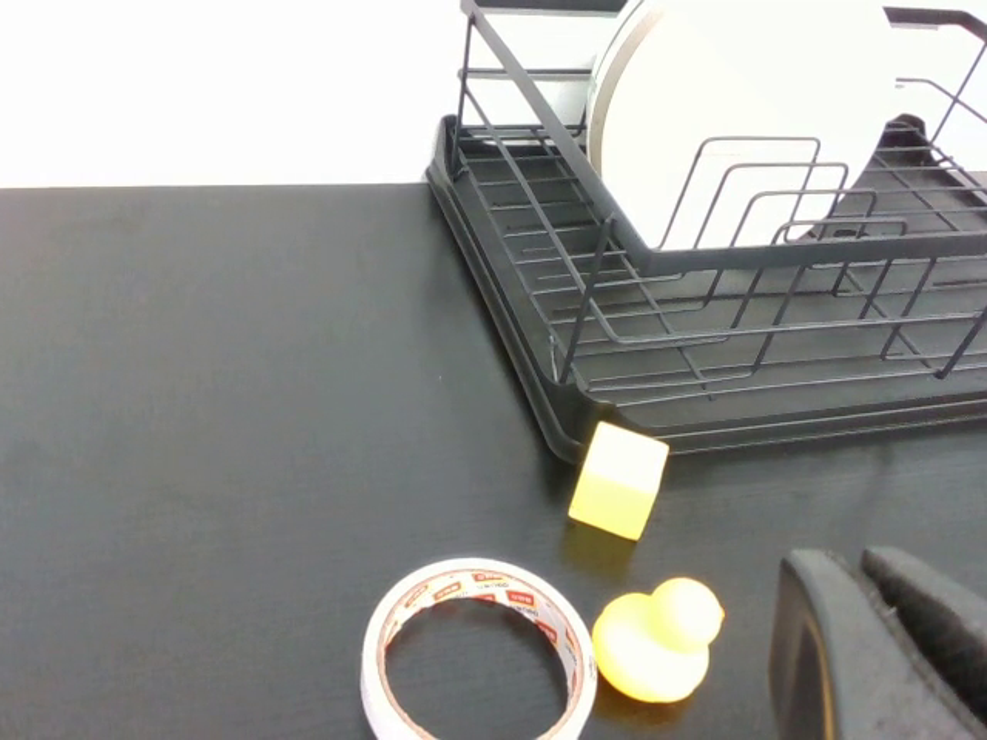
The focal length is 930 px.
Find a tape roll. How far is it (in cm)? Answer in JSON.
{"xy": [477, 649], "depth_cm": 40.1}
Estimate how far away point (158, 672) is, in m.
0.372
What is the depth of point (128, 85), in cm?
59.0
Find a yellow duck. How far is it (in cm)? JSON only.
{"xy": [656, 640], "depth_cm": 38.6}
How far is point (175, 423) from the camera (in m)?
0.476
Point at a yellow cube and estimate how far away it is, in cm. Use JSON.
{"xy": [620, 481], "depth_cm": 44.0}
